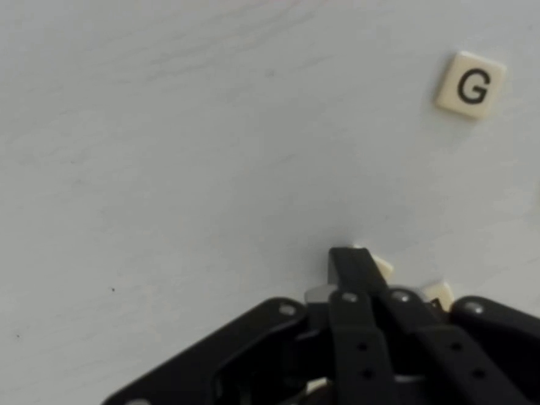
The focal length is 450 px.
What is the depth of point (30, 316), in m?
0.180
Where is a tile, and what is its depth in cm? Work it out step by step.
Pixel: (468, 93)
Opposite edges: (461, 113), (481, 57)
Size in the image = sqrt((481 - 461)^2 + (113 - 57)^2) = 59 px
Real size: about 1.9 cm
Depth = focal length * real size / size in the image = 450 * 1.9 / 59 = 14.5 cm
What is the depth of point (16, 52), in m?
0.151
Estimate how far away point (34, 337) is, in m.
0.183
